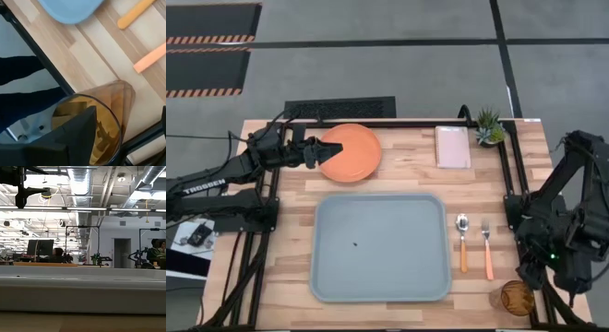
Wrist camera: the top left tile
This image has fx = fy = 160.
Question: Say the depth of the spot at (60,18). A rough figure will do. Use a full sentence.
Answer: In camera coordinates, the spot at (60,18) has a depth of 33 cm.

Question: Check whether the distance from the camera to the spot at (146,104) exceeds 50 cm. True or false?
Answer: false

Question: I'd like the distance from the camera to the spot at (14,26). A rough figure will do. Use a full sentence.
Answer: The spot at (14,26) appears at a camera distance of 40 cm.

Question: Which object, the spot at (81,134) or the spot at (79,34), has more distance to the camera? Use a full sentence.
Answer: Of the spot at (81,134) and the spot at (79,34), the more distant from the viewpoint is the spot at (79,34).

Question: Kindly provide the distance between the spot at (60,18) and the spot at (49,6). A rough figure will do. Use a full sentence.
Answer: As the crow flies, the spot at (60,18) to the spot at (49,6) is 4 cm.

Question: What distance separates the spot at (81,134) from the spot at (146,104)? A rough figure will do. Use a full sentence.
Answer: The actual distance between the spot at (81,134) and the spot at (146,104) is close to 27 cm.

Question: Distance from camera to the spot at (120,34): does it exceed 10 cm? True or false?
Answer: true

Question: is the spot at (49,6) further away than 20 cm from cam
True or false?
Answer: true

